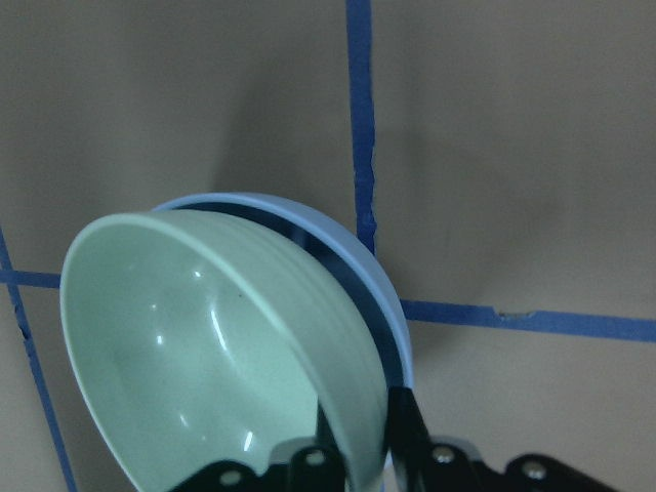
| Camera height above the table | 19.7 cm |
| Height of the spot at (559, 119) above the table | 0.0 cm |
